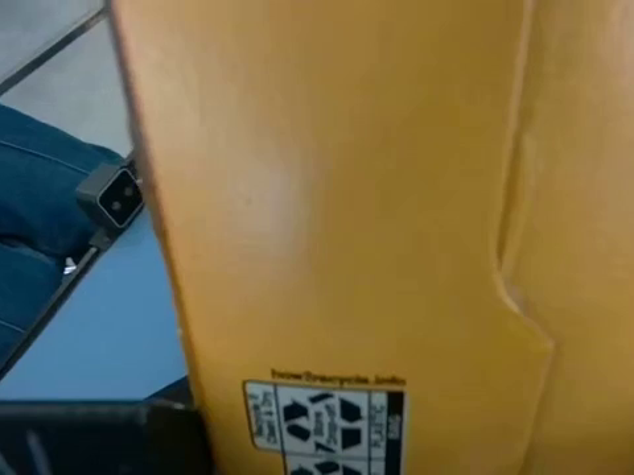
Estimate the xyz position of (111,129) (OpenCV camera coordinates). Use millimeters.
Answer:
(-851, -449, 1843)

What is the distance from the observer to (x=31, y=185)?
1.948ft

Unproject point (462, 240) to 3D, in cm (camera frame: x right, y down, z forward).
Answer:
(1.7, 0.0, 4.8)

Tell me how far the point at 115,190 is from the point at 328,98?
0.41 metres

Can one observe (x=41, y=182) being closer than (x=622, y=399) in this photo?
No

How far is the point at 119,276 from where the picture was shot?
15.77 inches

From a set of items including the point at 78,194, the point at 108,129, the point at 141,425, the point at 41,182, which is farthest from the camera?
the point at 108,129

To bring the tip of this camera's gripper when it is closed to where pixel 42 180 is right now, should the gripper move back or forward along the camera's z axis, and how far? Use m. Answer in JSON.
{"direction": "forward", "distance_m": 0.486}

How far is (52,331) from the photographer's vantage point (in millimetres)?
375

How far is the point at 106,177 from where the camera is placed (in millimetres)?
404

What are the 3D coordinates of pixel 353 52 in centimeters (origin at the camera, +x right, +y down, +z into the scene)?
(0.4, -1.9, 4.3)

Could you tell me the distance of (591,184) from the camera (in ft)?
0.14

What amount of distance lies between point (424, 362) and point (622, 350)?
0.95 inches

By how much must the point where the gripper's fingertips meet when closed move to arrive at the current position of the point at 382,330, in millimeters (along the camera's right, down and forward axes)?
(-12, -7, -54)

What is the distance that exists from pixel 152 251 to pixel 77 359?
0.11 metres

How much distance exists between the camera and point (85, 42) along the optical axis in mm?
2307

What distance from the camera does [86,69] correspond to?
214.8 centimetres

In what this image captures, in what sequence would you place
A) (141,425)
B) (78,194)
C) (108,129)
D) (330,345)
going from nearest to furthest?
(141,425) < (330,345) < (78,194) < (108,129)

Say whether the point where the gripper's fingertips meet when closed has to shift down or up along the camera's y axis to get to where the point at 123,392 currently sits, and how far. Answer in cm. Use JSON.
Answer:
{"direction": "down", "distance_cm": 10.0}

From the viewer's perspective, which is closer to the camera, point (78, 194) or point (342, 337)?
point (342, 337)

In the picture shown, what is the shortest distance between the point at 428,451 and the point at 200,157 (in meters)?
0.05

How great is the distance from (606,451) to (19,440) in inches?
2.62

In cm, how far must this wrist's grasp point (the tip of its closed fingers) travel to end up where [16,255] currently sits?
61.5

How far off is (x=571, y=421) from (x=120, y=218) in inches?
16.92

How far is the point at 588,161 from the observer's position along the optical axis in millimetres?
42

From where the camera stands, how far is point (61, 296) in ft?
1.30
